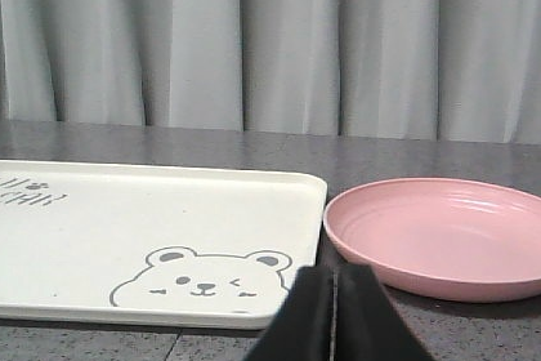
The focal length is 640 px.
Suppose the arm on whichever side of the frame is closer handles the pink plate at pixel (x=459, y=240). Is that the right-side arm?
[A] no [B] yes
[B]
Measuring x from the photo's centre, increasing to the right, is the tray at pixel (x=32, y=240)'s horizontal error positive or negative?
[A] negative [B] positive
[A]
